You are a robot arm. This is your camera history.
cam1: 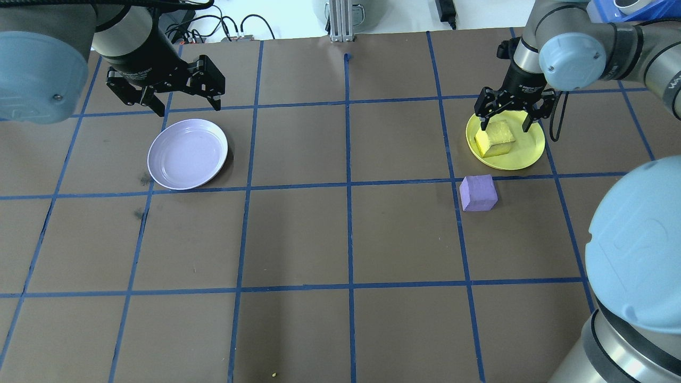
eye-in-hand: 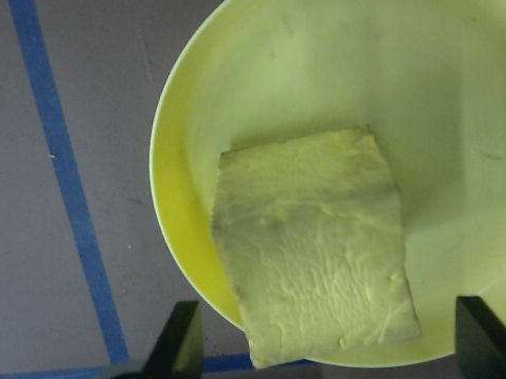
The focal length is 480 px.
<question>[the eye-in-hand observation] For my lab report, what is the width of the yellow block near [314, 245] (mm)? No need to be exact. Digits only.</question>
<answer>60</answer>
